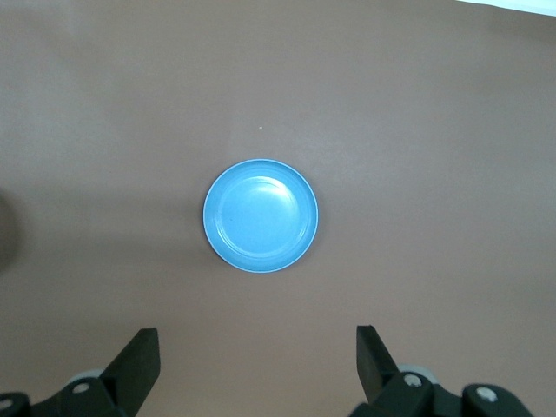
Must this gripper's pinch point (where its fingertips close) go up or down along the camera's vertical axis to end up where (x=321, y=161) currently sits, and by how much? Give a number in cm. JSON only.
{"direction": "up", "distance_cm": 14.6}

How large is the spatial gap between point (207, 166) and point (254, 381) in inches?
16.25

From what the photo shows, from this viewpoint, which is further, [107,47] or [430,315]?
[430,315]

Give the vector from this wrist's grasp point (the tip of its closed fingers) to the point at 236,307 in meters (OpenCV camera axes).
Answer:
(-0.069, 0.121, 0.455)

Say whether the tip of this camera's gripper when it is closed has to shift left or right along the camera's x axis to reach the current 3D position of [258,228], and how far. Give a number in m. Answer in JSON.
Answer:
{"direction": "left", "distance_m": 0.028}

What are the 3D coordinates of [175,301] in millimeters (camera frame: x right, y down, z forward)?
(-191, 166, 610)

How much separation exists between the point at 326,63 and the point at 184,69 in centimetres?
24.3

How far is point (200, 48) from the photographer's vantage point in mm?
568

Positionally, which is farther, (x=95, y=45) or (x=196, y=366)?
(x=196, y=366)

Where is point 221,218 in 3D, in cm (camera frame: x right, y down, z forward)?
(-10.3, 1.5, 58.9)

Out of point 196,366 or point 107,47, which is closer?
point 107,47

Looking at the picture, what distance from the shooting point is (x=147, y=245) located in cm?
59.7

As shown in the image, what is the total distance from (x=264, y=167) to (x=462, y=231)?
38.7 centimetres

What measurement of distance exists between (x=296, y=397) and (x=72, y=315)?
44.3 cm

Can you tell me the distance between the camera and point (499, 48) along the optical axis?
59.5cm

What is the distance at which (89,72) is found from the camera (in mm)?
563

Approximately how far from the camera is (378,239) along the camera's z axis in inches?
24.32

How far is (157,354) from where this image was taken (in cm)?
14.8

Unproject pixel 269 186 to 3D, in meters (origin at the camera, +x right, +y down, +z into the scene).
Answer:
(-0.018, -0.041, 0.590)

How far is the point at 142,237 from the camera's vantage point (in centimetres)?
59.5

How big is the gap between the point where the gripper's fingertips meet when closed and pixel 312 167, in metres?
0.459

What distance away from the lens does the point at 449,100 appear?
59.8cm

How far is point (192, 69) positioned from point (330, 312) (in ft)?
1.634

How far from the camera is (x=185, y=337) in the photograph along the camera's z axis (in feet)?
2.030

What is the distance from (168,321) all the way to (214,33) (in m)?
0.515
